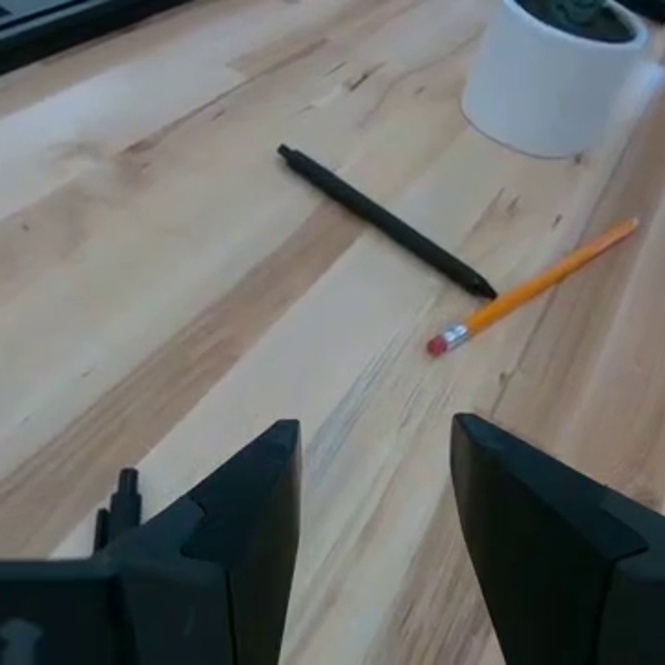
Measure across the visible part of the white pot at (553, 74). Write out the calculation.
Physical size ≈ 9.1 cm
Opposite edges: (479, 50), (621, 92)
Size in the image = √((621 - 479)² + (92 - 50)²) = 148 px
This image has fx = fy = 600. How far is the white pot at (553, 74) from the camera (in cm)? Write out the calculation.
Distance = focal length × physical size / size in the image = 600 × 9.1 / 148 = 36.9 cm
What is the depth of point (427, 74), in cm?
44.1
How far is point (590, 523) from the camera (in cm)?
6.6
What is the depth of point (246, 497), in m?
0.074
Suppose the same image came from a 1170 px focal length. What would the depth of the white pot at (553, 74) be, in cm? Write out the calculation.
Distance = focal length × physical size / size in the image = 1170 × 9.1 / 148 = 71.9 cm
